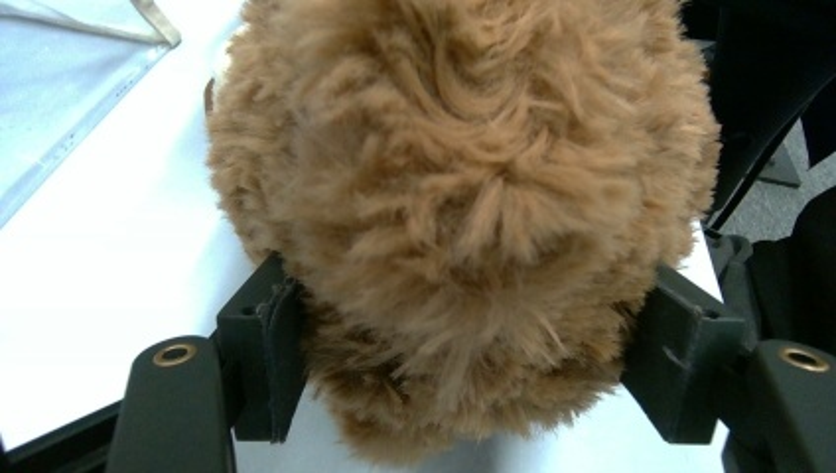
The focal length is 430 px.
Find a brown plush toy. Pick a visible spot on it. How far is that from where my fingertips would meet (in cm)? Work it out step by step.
Where the fingertips would meet: at (457, 261), depth ≈ 11.2 cm
Brown plush toy: at (462, 158), depth ≈ 6.1 cm
Forward = object depth − fingertip depth = 6.1 − 11.2 = -5.1 cm
Right of the fingertips ≈ -0.4 cm
Down from the fingertips ≈ -1.8 cm
Distance = √(forward² + right² + down²) = √((-5.1)² + (-0.4)² + (-1.8)²) = 5.4 cm
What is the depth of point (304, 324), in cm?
8.5
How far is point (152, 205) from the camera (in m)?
0.184
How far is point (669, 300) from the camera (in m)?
0.074
